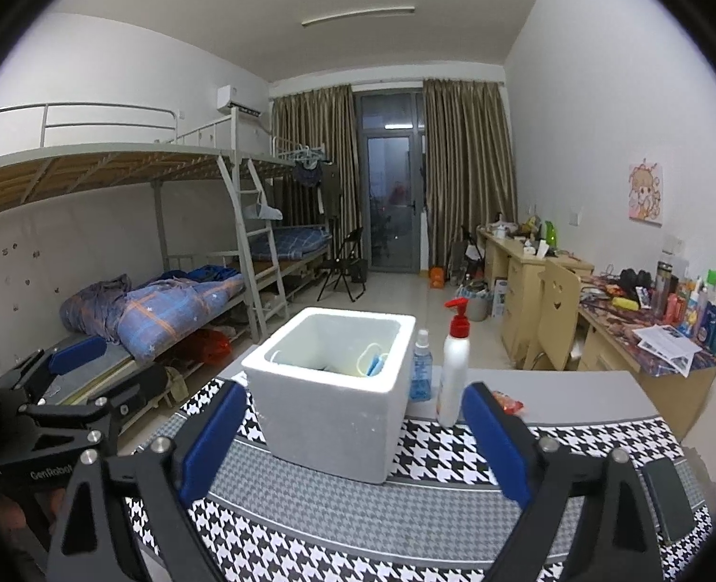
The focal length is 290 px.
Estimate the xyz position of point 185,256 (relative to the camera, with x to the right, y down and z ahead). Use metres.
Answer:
(-1.488, -0.313, 2.187)

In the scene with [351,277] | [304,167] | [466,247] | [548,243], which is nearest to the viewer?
[548,243]

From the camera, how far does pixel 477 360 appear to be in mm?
1879

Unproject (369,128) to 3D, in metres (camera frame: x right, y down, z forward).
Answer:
(0.165, -2.278, 3.607)

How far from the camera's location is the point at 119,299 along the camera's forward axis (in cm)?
137.1

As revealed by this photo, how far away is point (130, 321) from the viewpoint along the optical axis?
3.432 feet

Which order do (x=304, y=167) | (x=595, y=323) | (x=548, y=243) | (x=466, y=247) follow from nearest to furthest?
(x=595, y=323) < (x=548, y=243) < (x=304, y=167) < (x=466, y=247)

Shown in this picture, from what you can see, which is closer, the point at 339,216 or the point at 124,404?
the point at 124,404

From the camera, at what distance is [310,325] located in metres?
0.430

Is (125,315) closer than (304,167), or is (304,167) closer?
(125,315)

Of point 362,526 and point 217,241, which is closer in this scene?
point 362,526

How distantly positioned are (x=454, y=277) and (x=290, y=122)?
315.4 cm

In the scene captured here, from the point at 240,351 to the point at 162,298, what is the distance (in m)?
0.986

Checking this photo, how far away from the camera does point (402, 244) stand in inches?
157.52

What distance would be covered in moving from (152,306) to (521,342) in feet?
7.177

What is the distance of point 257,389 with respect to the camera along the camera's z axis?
30.3 centimetres

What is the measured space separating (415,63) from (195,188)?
3.251 metres

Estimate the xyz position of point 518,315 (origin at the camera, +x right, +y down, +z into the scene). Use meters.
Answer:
(1.059, 0.153, 1.703)

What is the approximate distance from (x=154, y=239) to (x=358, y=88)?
3234mm

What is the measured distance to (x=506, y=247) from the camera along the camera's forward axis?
2038 millimetres

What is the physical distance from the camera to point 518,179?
120.45 inches

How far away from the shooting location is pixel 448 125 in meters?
3.173

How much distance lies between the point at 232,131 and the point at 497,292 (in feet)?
8.331
